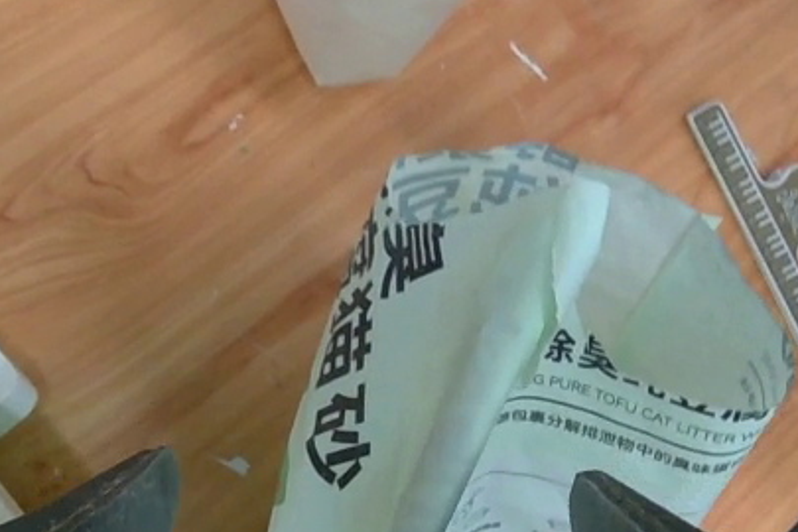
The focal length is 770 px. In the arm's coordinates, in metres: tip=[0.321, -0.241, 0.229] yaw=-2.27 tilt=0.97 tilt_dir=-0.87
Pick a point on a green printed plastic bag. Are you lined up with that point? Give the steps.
Green printed plastic bag: pixel (509, 266)
Spot straight below the gripper: (319, 460)
Offset right in the picture: about 0.031 m
Offset up in the picture: about 0.043 m
Picture right, in the arm's axes = (cos(yaw), sin(yaw)) = (cos(-2.27), sin(-2.27)) = (-0.644, -0.765)
Picture up, in the arm's axes = (-sin(yaw), cos(yaw)) = (0.765, -0.644)
Move = offset right * picture right + offset up * picture up = 0.031 * (-0.644, -0.765) + 0.043 * (0.765, -0.644) = (0.013, -0.051) m
Target = tip + move = (0.321, -0.241) + (0.013, -0.051) = (0.334, -0.292) m
Distance to move = sqrt(0.013^2 + (-0.051)^2) = 0.053 m
Lined up (within 0.02 m)? 0.053 >= 0.02, so no
